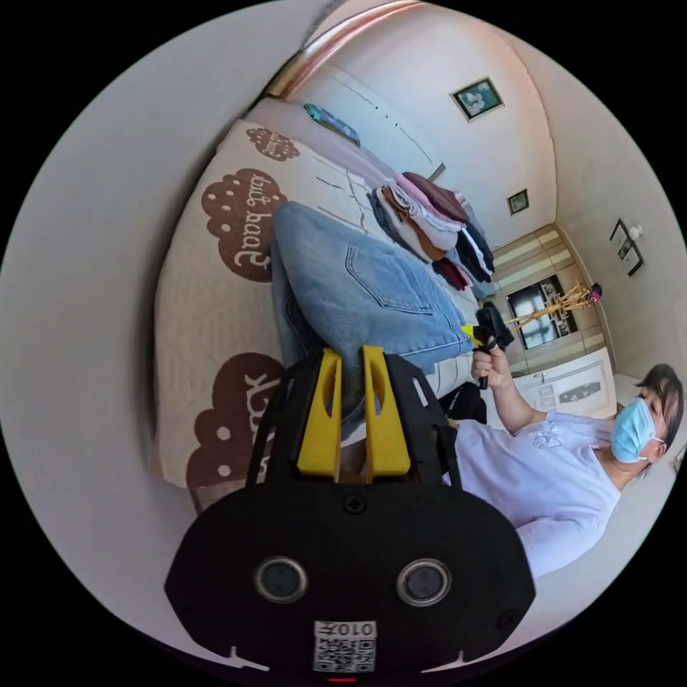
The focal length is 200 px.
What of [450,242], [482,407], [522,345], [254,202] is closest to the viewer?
[254,202]

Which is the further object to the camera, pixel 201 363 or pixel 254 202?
pixel 254 202

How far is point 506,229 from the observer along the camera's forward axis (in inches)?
126.75

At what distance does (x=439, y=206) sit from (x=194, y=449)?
107.0 centimetres

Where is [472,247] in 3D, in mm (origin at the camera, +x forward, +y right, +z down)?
(968, 761, -610)

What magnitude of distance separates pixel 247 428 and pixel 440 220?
1020mm

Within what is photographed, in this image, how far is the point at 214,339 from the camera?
271 mm

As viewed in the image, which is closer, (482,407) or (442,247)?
(442,247)

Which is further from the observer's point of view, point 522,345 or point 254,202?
point 522,345

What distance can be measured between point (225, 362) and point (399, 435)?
28.6 cm

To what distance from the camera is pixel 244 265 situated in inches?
13.14

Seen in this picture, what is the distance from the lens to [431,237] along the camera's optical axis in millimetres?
800

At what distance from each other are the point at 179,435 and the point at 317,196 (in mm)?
783

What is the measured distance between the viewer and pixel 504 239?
352.5cm

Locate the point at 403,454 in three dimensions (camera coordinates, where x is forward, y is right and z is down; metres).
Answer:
(0.066, 0.021, 0.039)

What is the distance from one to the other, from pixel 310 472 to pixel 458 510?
0.050 m

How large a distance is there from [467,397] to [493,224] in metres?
4.397

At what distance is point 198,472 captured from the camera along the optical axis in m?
0.201

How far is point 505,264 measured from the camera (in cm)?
386.2

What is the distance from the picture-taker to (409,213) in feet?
2.252

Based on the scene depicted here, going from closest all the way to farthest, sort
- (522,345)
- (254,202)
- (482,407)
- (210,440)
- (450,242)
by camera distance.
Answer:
(210,440) → (254,202) → (450,242) → (482,407) → (522,345)

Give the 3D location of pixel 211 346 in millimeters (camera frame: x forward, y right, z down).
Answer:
(266, -205, -6)

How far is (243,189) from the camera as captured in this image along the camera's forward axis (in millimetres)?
378
